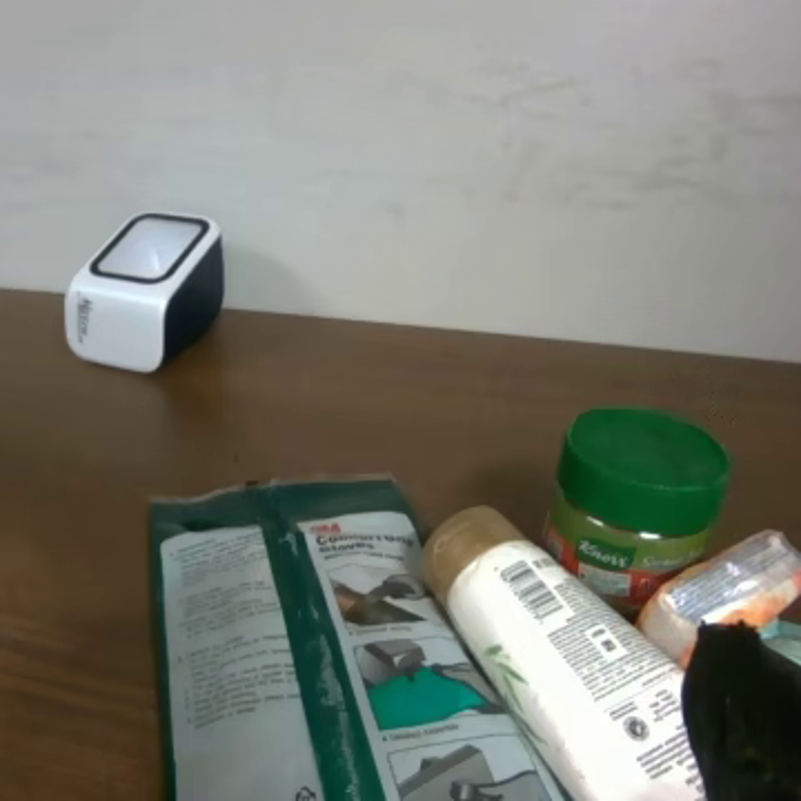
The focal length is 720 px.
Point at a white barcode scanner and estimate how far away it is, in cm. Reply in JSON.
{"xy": [145, 290], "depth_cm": 52.4}
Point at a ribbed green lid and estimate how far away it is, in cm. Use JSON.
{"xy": [644, 466], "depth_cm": 29.1}
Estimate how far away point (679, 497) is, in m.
0.279
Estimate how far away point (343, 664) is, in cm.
28.5
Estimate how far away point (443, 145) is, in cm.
55.7
